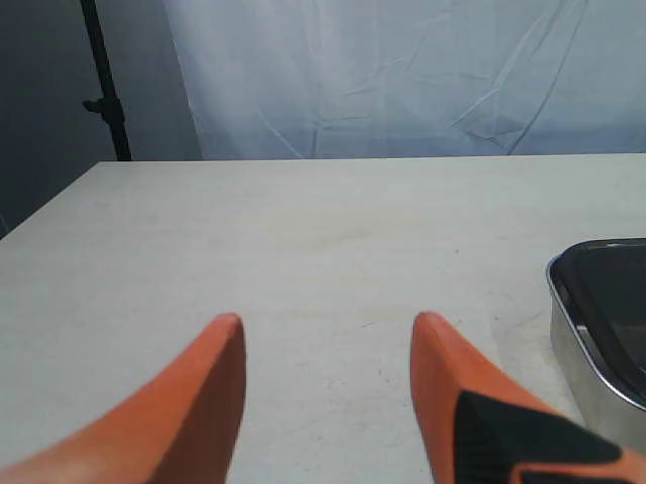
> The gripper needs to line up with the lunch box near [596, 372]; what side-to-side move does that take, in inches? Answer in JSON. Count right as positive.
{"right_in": 5.6}
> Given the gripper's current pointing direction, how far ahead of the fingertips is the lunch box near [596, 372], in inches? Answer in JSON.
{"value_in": 4.6}
